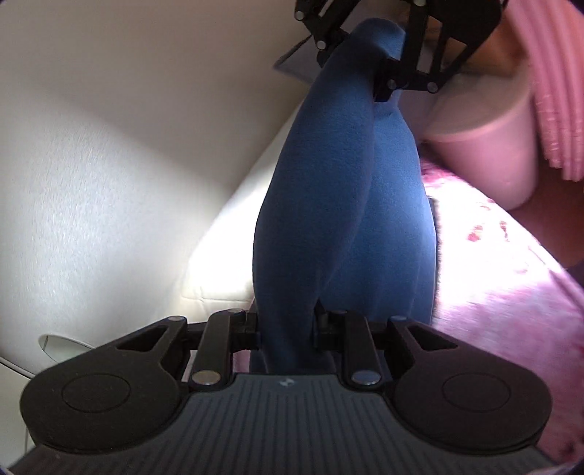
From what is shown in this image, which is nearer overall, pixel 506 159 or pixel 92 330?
pixel 506 159

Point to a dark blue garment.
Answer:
[329,205]

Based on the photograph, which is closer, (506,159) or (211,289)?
(506,159)

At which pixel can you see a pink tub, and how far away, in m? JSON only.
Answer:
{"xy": [485, 146], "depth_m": 0.558}

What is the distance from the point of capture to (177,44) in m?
0.588

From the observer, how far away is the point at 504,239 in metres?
0.392

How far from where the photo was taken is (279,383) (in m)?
0.060

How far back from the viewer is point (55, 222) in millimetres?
725

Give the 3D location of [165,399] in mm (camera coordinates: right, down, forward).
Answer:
(-27, 37, 49)

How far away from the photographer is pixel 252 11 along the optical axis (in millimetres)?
595

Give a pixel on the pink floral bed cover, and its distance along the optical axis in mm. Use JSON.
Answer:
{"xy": [511, 292], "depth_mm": 339}

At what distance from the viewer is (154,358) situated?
0.064m

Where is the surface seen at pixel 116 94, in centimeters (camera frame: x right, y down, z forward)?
(-49.8, -41.1, 60.5)

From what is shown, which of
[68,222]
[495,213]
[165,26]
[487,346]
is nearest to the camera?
[487,346]

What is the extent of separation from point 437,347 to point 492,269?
45.4 cm

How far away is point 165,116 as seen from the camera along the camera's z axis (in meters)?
0.698

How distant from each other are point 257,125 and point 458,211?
619 millimetres

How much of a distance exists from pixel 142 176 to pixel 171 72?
0.339 meters

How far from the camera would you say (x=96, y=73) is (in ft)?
1.751

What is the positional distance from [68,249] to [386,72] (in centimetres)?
112.4
